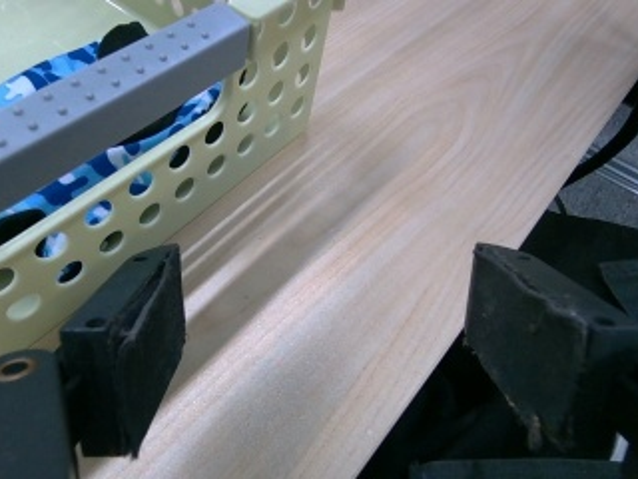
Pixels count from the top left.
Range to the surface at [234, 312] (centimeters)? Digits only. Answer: 15
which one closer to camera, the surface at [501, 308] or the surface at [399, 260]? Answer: surface at [501, 308]
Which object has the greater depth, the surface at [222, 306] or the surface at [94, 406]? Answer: surface at [222, 306]
